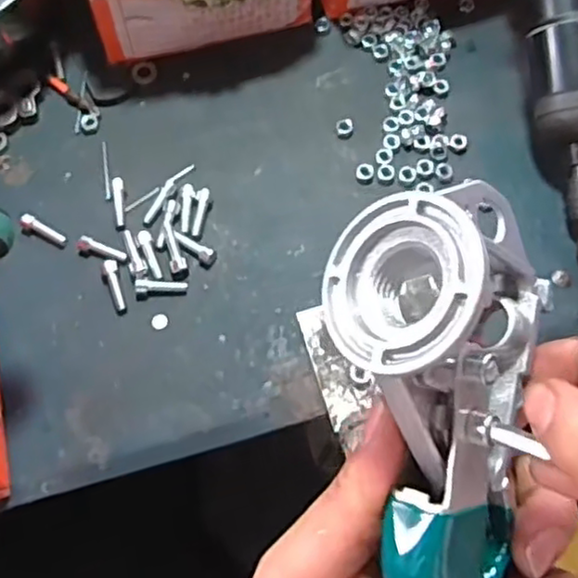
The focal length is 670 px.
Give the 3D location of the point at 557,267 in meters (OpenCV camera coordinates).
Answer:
(0.144, -0.013, 0.358)

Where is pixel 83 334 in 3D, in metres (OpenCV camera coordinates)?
(-0.102, 0.021, 0.342)

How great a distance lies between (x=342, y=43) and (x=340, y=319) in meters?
0.272

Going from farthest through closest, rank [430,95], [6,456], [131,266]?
1. [430,95]
2. [131,266]
3. [6,456]

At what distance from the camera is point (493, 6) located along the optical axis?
16.14 inches

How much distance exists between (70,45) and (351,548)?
33.1 cm

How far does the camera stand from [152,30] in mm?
359

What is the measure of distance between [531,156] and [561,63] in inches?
2.34

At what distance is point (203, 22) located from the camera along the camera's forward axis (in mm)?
361

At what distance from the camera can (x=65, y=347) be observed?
339 millimetres

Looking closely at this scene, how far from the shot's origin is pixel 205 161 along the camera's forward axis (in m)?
0.373

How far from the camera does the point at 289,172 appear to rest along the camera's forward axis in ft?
1.233

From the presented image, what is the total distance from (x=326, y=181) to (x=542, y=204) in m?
0.122

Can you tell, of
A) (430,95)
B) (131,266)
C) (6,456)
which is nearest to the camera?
(6,456)

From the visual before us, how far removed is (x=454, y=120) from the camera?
0.383 meters

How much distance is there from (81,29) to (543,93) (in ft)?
0.885

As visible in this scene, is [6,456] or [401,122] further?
[401,122]

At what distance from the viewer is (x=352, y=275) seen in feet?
0.604

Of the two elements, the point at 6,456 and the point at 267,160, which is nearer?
the point at 6,456

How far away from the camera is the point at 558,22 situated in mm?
333

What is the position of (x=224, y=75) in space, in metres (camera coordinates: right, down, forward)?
(-0.039, -0.129, 0.391)

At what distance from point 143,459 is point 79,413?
0.125ft

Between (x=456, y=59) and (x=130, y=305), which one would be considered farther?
(x=456, y=59)
